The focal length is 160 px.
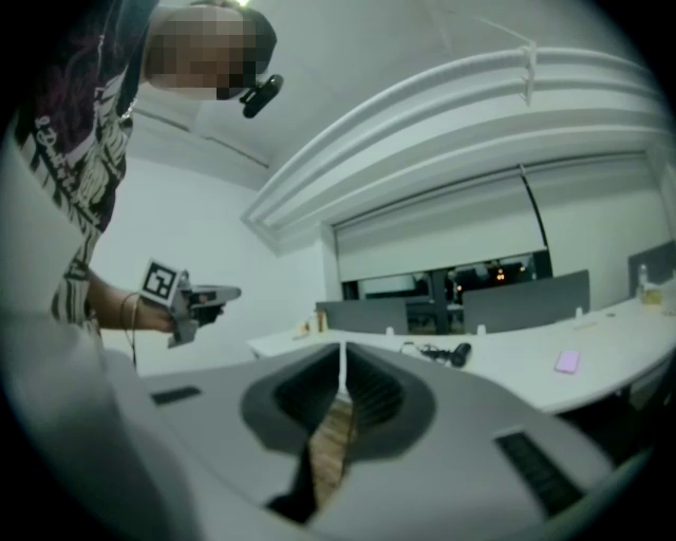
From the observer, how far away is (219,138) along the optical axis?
159.0 centimetres

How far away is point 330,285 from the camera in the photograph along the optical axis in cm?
150.9

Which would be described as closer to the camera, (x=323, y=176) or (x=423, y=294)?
(x=423, y=294)

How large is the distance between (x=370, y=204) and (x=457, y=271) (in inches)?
34.24

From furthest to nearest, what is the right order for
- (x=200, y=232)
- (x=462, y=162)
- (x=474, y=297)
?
(x=200, y=232), (x=462, y=162), (x=474, y=297)

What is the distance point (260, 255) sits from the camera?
1.822 metres

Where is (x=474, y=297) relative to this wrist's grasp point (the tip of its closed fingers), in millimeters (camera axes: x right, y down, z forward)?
(705, 112, 583)

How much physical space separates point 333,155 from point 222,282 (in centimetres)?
157.3

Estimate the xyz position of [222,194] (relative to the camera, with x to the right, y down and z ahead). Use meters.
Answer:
(-1.422, -0.845, 1.534)

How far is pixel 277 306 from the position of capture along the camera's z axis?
6.091ft

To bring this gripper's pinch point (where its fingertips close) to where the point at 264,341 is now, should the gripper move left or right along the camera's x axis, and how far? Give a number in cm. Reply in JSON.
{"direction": "left", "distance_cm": 58.1}

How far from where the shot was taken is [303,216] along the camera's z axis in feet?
5.734

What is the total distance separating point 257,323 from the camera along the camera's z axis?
161.4 centimetres

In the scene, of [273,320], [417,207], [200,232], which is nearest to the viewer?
[417,207]

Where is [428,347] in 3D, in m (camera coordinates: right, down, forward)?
(0.438, 0.413, 0.703)

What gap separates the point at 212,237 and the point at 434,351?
81.38 inches

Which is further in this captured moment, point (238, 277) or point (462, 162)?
point (238, 277)

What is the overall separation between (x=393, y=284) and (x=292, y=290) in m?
1.124

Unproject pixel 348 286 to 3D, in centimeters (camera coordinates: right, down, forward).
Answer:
(5.9, 21.2, 161.6)

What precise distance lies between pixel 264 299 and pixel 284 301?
0.249m

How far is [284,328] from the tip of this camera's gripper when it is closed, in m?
2.030

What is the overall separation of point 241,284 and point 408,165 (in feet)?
6.409

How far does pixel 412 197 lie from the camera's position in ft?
3.810

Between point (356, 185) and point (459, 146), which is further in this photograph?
point (356, 185)

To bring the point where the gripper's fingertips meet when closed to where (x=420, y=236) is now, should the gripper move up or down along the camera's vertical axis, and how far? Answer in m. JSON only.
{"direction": "up", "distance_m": 0.285}

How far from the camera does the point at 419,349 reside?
707mm

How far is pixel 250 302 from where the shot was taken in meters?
1.615
